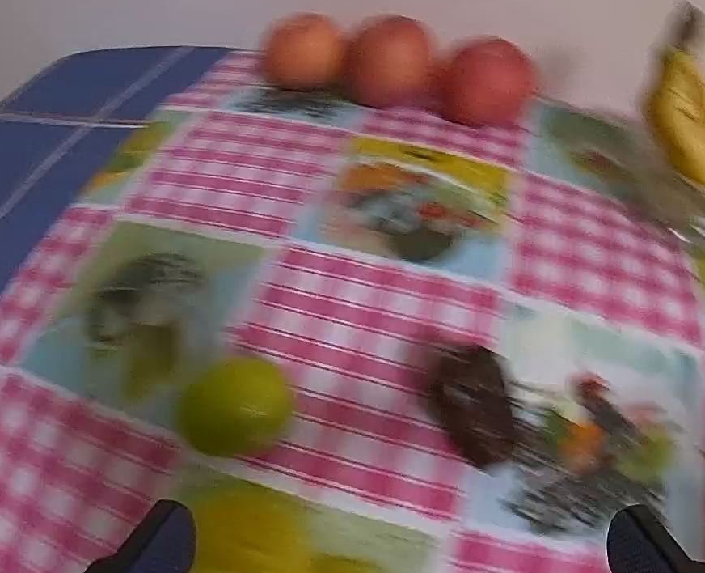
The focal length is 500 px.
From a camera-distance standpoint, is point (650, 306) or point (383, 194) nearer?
point (650, 306)

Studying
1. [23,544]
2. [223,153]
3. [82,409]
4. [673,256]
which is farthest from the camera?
[223,153]

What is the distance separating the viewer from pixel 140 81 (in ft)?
1.418

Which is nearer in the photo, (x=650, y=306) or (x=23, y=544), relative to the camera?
(x=23, y=544)

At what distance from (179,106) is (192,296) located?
0.682ft

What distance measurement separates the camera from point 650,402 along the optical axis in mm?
208

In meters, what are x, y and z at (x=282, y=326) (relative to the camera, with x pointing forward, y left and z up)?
(0.240, 0.034, -0.019)

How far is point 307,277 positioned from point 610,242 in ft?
0.600

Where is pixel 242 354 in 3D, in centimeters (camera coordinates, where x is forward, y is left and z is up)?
(23.0, 5.2, -3.1)

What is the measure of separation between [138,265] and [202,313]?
2.28 inches

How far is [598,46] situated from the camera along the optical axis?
356 mm

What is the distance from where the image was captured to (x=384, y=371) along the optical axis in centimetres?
22.4

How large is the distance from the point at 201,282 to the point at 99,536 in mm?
140

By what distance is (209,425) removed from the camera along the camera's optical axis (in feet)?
0.582

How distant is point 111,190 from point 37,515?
0.718 ft

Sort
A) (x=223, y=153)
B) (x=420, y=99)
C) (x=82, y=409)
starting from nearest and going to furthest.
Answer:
(x=82, y=409), (x=223, y=153), (x=420, y=99)

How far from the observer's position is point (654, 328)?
0.763ft

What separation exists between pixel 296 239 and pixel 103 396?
13.2 cm

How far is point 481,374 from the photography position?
0.623 ft

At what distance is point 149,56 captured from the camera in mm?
475

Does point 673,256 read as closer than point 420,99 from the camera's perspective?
Yes

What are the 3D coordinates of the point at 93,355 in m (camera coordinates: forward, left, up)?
(0.230, 0.135, -0.031)

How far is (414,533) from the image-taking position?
17.6 centimetres
